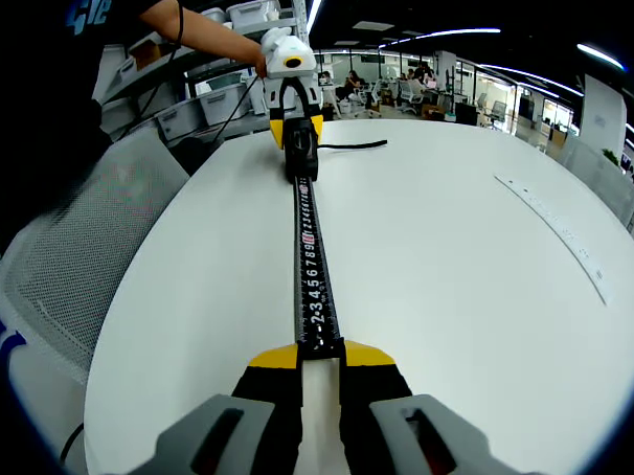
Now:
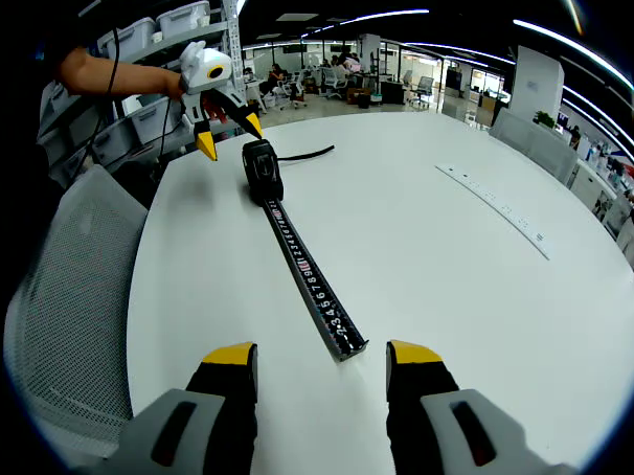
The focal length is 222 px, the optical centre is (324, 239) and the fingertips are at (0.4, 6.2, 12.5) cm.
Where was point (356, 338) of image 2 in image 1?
[332, 333]
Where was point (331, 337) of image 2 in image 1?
[300, 321]
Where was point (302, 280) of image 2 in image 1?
[299, 252]
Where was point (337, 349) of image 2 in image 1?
[301, 338]
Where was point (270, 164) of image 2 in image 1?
[306, 140]
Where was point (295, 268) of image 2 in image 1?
[298, 239]
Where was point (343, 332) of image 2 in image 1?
[319, 321]
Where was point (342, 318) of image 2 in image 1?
[325, 305]
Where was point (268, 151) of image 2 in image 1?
[307, 126]
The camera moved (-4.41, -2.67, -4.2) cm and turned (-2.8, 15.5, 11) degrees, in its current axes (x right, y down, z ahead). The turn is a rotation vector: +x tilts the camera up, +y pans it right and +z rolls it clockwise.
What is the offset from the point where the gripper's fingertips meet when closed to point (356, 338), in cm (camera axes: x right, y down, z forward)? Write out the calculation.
In image 1: (332, 333)
Lens distortion: small
Corrected for the turn = (332, 333) rotated by (2.8, -15.5, -11) degrees = (289, 324)
Shift in x = 289 - 356 = -67 px
Pixels from centre = 289 - 324 = -35 px
Depth = (focal length × move right - pixels from centre × move ahead) / shift = (222 × (-4.41) - (-35) × (-4.2)) / (-67) = (-979.02 - 147) / (-67) = -1126.02 / (-67) = 16.8 cm
Right of the camera ≈ 2.7 cm
Down from the camera ≈ 8.2 cm
From the fingertips = (right, down, depth) - fingertips = (2.7, 8.2, 16.8) - (0.4, 6.2, 12.5) = (2.3, 2.0, 4.3) cm
Is that point where the fingertips would close? no
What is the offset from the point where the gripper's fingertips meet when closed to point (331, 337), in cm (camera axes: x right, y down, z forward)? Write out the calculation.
In image 1: (300, 321)
Lens distortion: small
Corrected for the turn = (300, 321) rotated by (2.8, -15.5, -11) degrees = (254, 322)
Shift in x = 254 - 331 = -77 px
Pixels from centre = 254 - 324 = -70 px
Depth = (focal length × move right - pixels from centre × move ahead) / shift = (222 × (-4.41) - (-70) × (-4.2)) / (-77) = (-979.02 - 294) / (-77) = -1273.02 / (-77) = 16.5 cm
Right of the camera ≈ 0.5 cm
Down from the camera ≈ 7.8 cm
From the fingertips = (right, down, depth) - fingertips = (0.5, 7.8, 16.5) - (0.4, 6.2, 12.5) = (0.1, 1.6, 4.0) cm
Is that point where the fingertips would close? no
